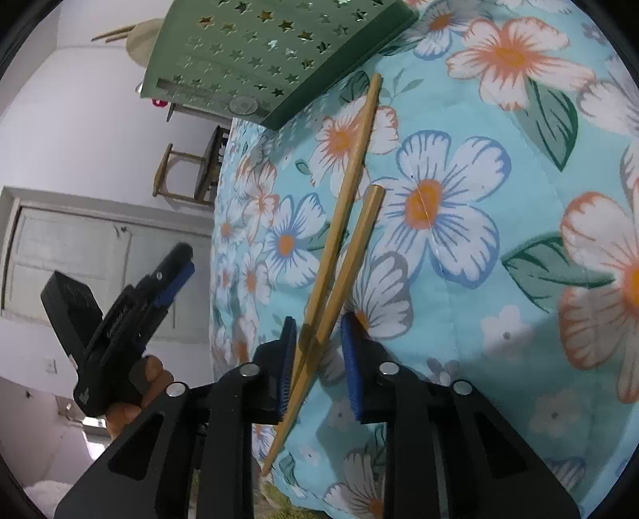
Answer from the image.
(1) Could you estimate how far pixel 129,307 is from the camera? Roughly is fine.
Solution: The depth is 13 cm.
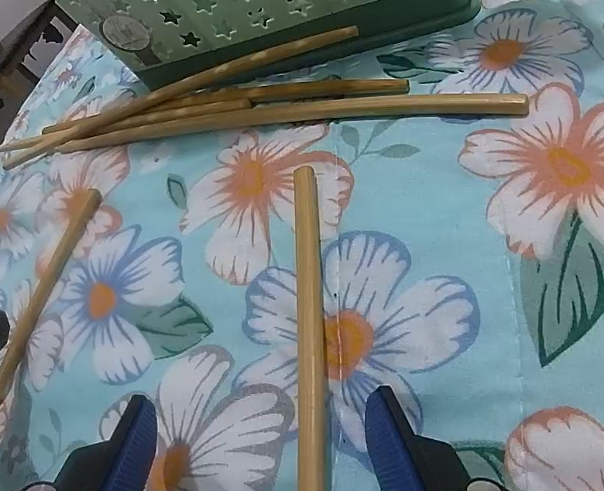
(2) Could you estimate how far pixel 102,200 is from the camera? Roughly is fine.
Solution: The depth is 21 cm.
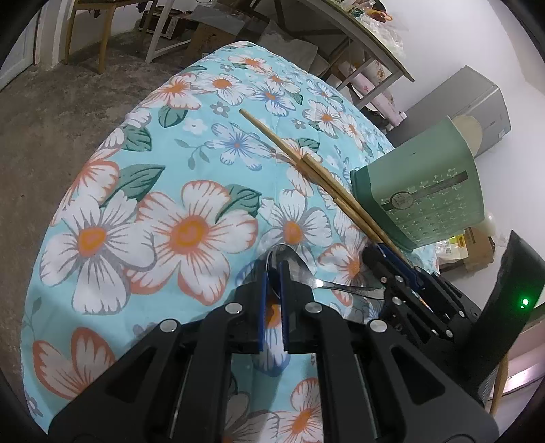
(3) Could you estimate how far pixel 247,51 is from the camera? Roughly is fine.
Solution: The depth is 27 cm.
